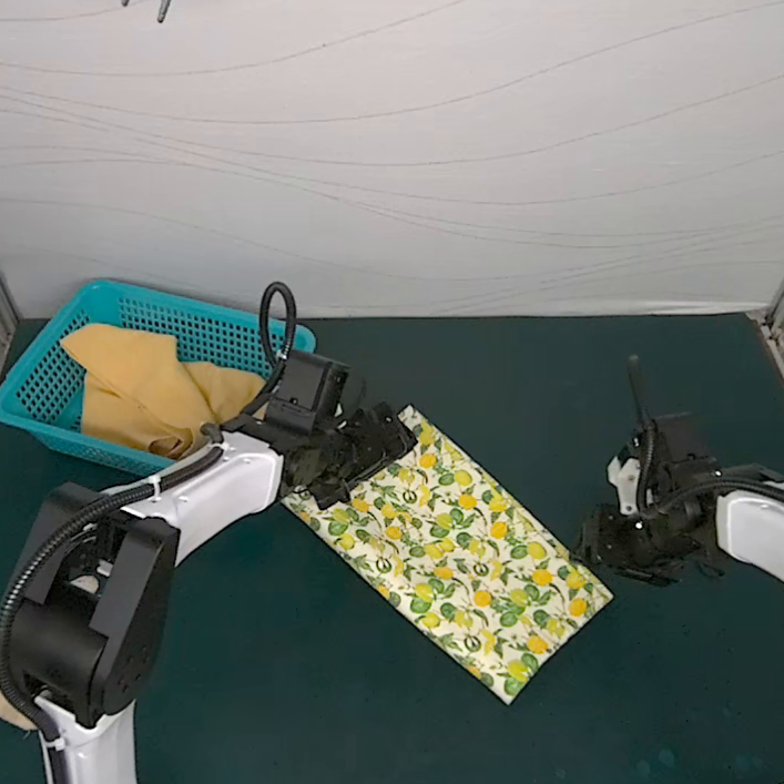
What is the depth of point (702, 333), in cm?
125.4
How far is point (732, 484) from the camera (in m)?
0.676
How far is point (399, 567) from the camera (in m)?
0.943
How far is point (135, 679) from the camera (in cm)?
52.4
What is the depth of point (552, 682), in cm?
89.5
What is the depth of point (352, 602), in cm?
94.1
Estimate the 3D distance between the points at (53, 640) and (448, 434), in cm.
67.9
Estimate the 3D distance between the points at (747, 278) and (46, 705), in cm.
112.4
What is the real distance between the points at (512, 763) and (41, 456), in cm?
69.4
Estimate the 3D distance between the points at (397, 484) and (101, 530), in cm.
53.3
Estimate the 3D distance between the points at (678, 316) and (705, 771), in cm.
70.5
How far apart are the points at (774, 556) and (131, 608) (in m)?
0.469
